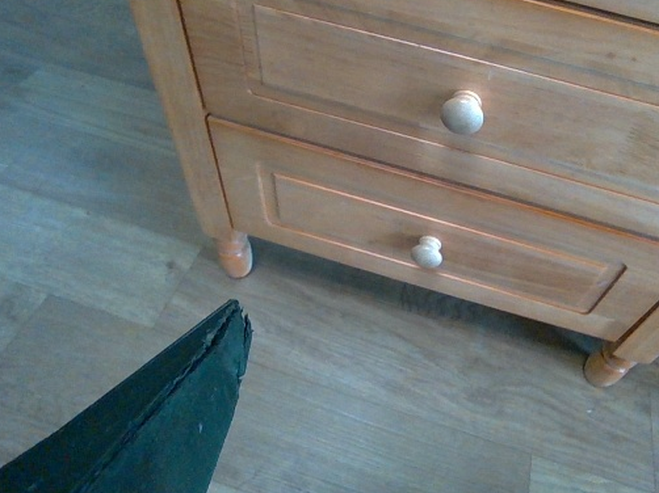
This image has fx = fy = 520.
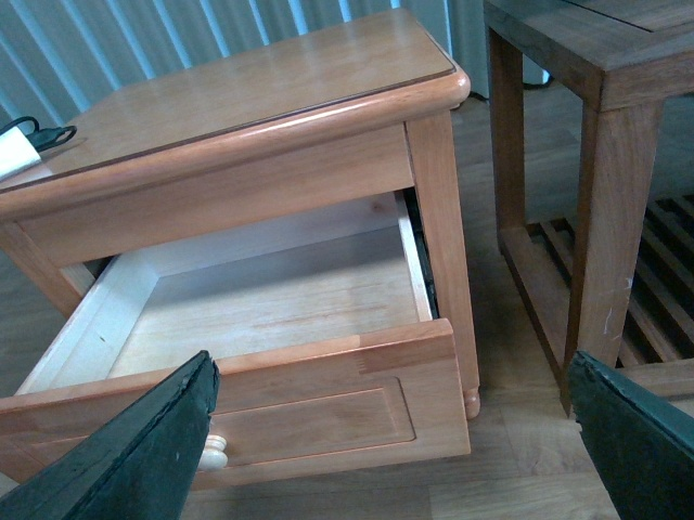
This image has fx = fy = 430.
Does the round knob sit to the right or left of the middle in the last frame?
left
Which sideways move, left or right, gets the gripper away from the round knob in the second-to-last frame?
left
